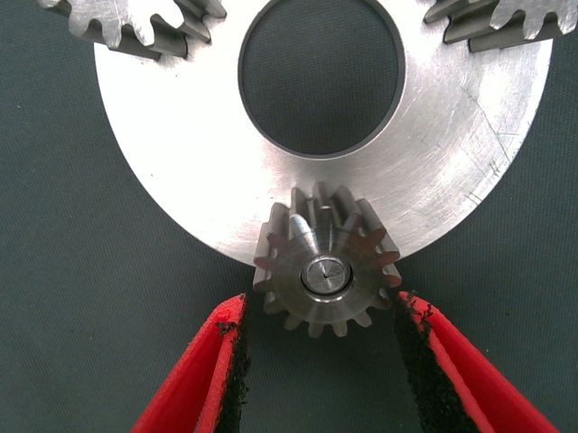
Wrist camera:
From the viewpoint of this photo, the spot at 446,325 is eight centimetres away.
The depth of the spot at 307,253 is nine centimetres.
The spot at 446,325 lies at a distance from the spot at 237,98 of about eight centimetres.
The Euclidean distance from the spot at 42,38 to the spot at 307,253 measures eleven centimetres.
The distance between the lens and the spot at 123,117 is eleven centimetres.
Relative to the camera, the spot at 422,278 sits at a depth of fourteen centimetres.
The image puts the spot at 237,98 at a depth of eleven centimetres.
